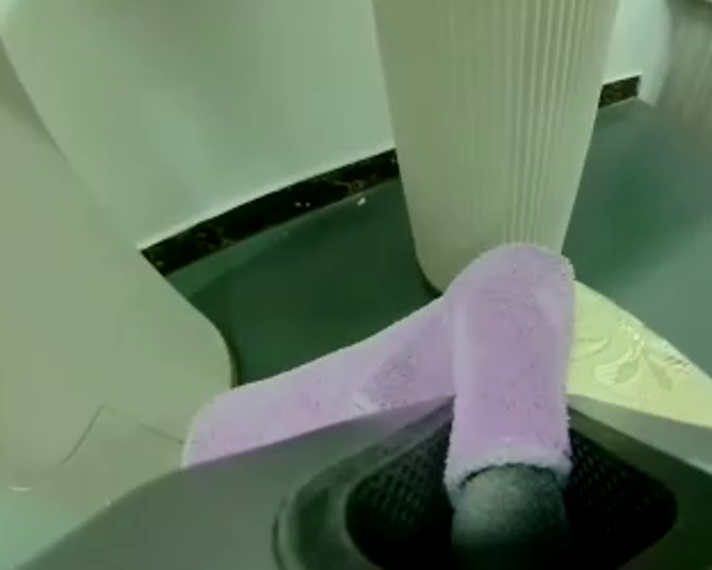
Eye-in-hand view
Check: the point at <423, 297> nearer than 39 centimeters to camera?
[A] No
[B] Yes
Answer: [A]
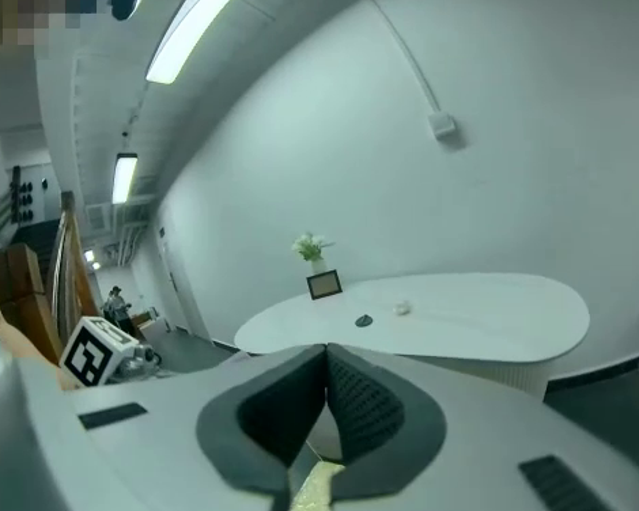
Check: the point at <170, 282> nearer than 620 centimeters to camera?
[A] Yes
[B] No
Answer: [A]
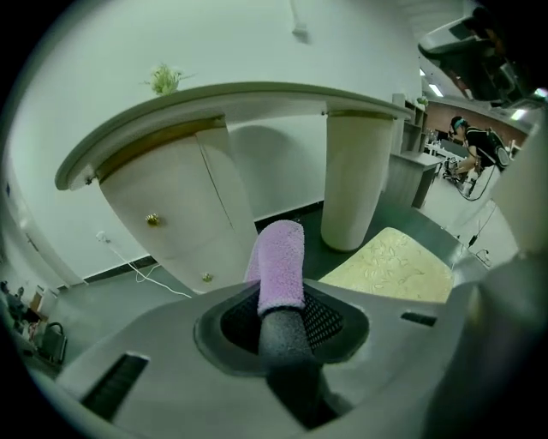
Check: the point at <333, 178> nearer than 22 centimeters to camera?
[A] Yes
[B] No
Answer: [B]
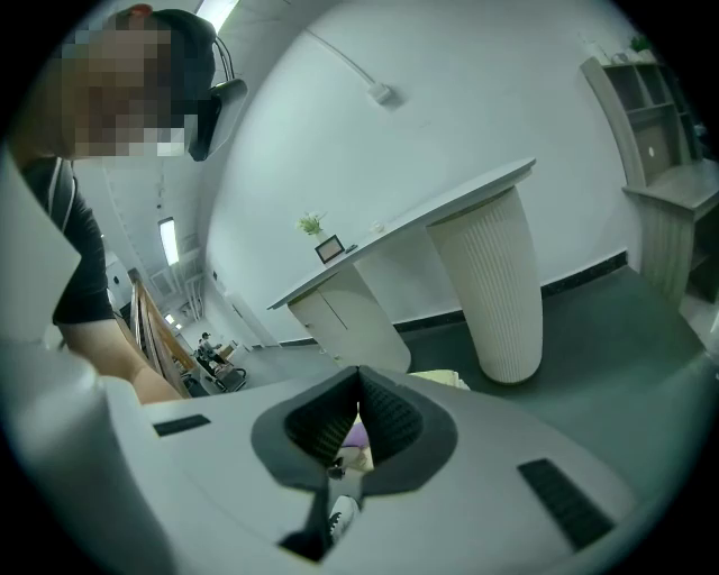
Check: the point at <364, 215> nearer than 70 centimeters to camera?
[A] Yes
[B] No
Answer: [B]
